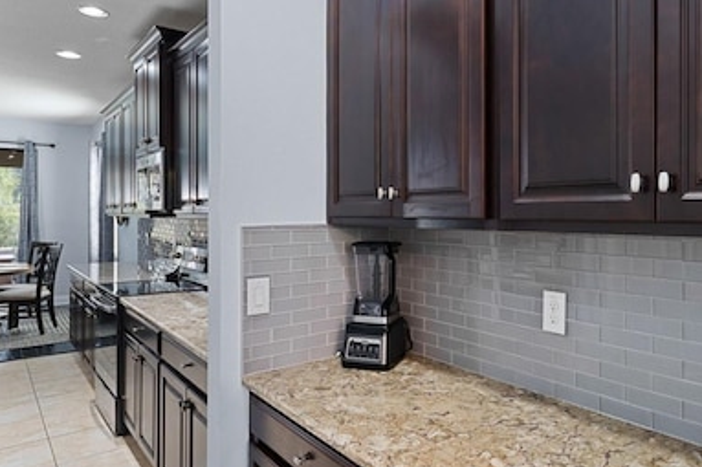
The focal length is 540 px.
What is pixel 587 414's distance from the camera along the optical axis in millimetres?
1403

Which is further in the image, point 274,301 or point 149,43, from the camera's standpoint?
point 149,43

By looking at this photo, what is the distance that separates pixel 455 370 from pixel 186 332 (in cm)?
121

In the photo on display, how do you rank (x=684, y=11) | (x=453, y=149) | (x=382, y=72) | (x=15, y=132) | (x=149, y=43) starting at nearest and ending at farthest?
(x=684, y=11) < (x=453, y=149) < (x=382, y=72) < (x=149, y=43) < (x=15, y=132)

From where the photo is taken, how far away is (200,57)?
10.6 feet

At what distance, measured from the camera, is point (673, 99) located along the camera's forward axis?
895 millimetres

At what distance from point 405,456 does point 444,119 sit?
2.77ft

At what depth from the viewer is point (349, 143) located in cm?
189

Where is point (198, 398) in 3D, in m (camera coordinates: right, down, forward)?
(-0.56, 0.63, 2.23)

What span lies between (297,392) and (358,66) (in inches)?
41.8

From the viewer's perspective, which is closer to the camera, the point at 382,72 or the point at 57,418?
the point at 382,72

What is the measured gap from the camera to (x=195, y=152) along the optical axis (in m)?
3.39

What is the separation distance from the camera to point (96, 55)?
15.9ft

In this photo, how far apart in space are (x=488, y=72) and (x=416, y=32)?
0.32 metres

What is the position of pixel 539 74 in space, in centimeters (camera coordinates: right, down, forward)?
(43, -36, 117)

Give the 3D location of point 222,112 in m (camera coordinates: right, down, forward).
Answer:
(-0.40, -0.40, 1.84)

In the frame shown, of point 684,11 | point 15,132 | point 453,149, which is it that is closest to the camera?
point 684,11

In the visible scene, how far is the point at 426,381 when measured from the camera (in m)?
1.74

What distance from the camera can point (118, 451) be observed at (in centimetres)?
357

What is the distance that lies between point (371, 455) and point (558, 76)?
3.12 feet

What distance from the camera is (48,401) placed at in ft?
14.8

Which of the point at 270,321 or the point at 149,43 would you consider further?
the point at 149,43

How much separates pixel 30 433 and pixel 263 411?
2846 mm
